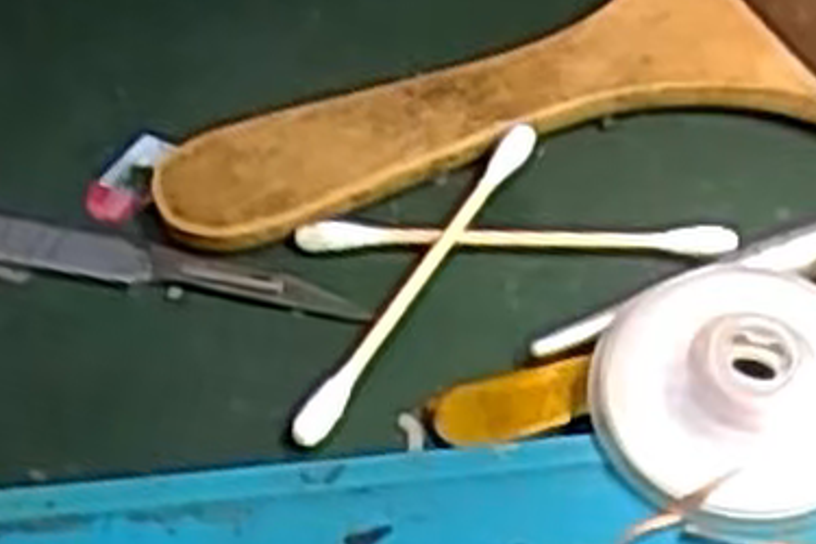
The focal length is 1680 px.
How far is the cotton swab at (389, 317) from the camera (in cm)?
26.7
